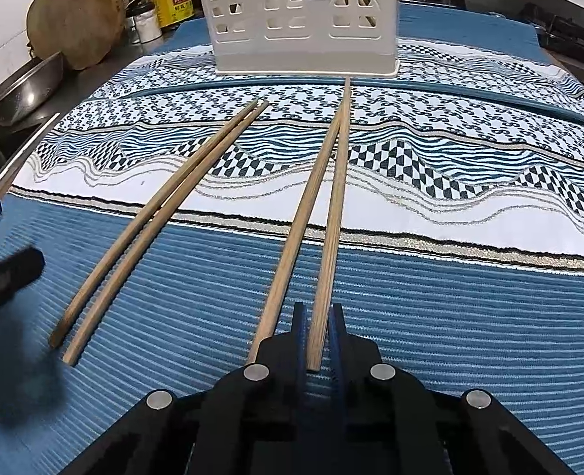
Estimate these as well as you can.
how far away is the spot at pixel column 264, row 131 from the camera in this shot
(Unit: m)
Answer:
0.222 m
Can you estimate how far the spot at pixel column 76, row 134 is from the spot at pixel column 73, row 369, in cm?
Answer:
29.4 cm
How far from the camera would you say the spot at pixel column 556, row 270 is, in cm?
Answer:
12.0 cm
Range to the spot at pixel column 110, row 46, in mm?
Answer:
588 mm
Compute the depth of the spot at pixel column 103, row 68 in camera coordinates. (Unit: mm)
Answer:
559 mm
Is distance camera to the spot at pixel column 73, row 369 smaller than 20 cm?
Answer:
yes
